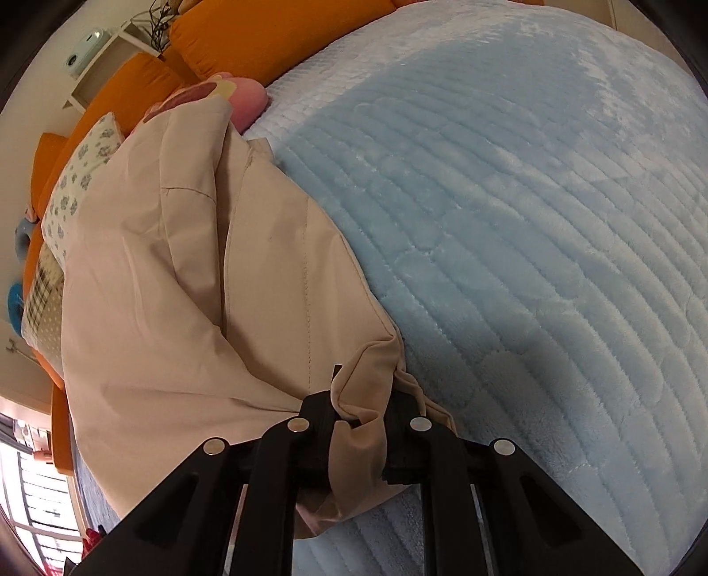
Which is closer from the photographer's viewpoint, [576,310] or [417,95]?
[576,310]

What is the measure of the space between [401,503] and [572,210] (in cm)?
15.9

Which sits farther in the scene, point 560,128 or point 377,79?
point 377,79

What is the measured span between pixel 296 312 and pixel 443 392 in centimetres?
8.0

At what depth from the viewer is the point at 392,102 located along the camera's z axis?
0.641ft

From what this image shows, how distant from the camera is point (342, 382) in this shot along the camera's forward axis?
0.090 m

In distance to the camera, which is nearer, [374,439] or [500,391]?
[374,439]

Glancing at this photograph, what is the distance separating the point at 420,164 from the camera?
14.7 cm

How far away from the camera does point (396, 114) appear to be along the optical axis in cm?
18.3

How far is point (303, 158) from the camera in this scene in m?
0.218

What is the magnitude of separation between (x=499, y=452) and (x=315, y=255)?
12.2 cm

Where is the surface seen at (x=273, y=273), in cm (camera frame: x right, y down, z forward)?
(-4.4, -1.7, 13.9)

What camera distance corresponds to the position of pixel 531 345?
0.094 metres

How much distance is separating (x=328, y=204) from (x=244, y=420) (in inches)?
5.55

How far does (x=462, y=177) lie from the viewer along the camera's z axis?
0.130 m

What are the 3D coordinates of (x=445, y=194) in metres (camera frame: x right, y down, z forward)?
(0.047, -0.059, 0.132)

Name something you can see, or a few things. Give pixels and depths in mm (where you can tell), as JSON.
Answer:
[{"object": "large beige-pink garment", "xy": [186, 284]}, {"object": "white shelf", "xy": [111, 58]}, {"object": "light blue bed cover", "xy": [531, 222], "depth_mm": 105}, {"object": "pink plush cushion", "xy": [246, 100], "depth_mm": 392}]

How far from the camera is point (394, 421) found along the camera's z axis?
8.1 centimetres
